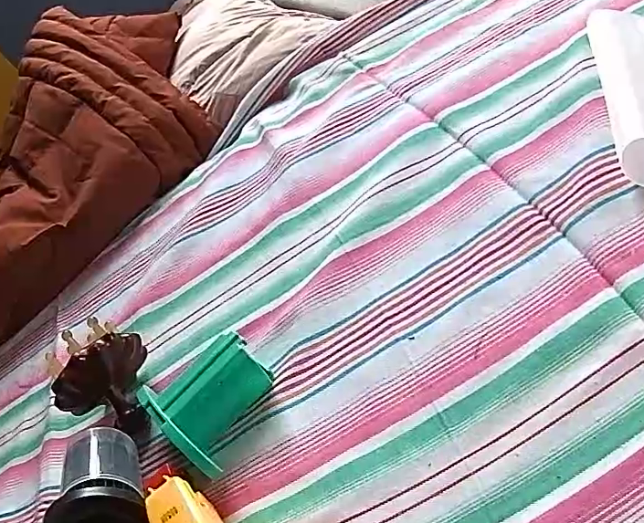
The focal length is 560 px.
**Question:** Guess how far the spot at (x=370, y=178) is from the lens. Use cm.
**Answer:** 35.2cm

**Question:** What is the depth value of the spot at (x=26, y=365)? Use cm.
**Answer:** 40.3cm

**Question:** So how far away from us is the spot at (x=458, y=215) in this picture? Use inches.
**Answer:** 11.8in

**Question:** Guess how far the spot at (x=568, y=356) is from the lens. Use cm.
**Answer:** 21.5cm

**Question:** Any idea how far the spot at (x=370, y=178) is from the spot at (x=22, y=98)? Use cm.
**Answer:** 45.4cm

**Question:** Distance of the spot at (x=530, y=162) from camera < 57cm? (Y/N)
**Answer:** Y

